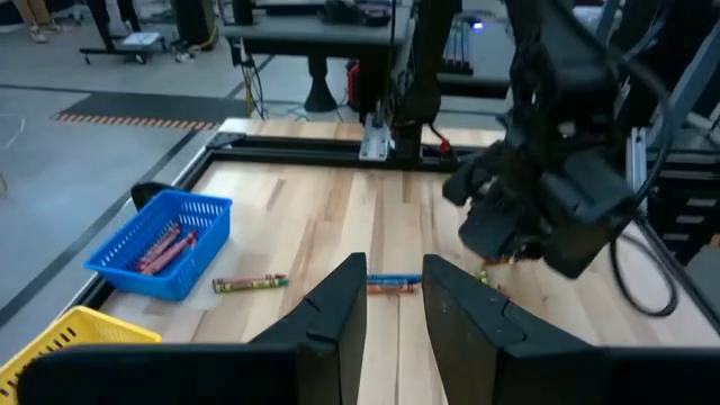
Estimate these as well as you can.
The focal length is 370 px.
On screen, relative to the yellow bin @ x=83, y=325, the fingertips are higher.
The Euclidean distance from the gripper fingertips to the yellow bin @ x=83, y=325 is 0.41 m.
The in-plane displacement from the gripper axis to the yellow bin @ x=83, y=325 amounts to 0.30 m left and 0.19 m down.
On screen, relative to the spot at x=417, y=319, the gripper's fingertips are higher.
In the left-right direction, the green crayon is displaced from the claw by 0.19 m left.
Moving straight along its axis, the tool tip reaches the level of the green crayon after 0.30 m.
